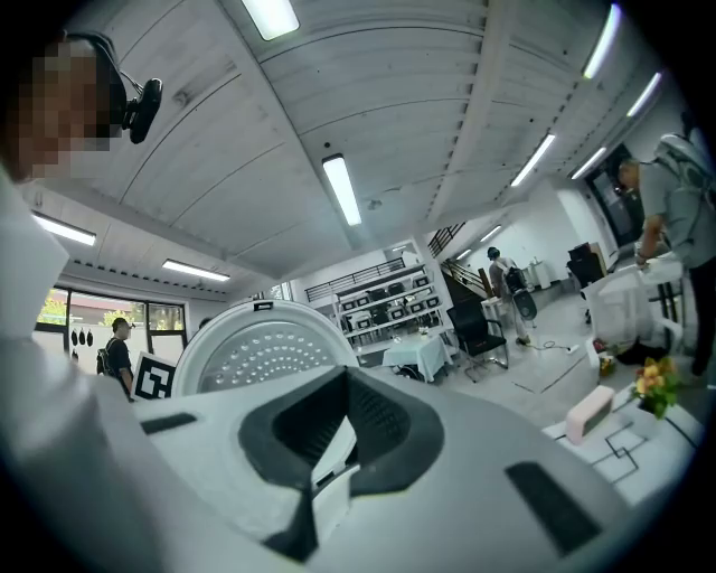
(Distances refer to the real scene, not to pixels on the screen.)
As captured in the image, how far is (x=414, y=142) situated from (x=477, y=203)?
276.5 cm

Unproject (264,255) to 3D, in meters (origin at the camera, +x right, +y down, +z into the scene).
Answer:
(-1.616, -0.575, 3.047)

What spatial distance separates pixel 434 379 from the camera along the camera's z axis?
2.157 metres

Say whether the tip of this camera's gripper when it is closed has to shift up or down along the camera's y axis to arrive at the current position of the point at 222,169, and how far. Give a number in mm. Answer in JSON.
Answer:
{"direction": "up", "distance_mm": 1190}

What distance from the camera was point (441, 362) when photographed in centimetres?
207.9

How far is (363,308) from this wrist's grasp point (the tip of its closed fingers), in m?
3.050

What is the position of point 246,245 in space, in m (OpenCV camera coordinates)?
(-1.711, -0.672, 2.563)

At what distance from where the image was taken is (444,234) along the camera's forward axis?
15.896 ft

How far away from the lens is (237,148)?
1103 mm

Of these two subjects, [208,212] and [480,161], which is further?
[480,161]

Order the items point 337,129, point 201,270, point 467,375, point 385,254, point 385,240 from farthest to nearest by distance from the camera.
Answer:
point 385,254, point 385,240, point 201,270, point 467,375, point 337,129

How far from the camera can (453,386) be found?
1.792m

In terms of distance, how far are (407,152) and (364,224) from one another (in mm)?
1519

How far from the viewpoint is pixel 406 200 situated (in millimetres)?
2676

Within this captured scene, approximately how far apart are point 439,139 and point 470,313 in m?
2.348

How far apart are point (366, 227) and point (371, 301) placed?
4.739ft

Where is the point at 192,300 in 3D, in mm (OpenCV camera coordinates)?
(-3658, 354, 3141)

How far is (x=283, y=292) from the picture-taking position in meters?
4.872

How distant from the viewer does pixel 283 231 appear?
2.540 meters

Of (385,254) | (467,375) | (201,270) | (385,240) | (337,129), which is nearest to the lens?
(337,129)

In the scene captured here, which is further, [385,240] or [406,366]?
[385,240]

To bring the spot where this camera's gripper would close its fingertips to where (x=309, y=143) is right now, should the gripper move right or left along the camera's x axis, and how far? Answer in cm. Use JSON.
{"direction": "left", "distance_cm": 37.0}

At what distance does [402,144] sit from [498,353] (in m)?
3.229

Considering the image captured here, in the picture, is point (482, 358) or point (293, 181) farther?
point (482, 358)

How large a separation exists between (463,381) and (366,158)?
305.5 cm

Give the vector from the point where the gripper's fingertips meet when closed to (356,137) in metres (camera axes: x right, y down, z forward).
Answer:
(0.088, -1.556, 1.278)

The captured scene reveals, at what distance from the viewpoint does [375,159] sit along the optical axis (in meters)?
1.719
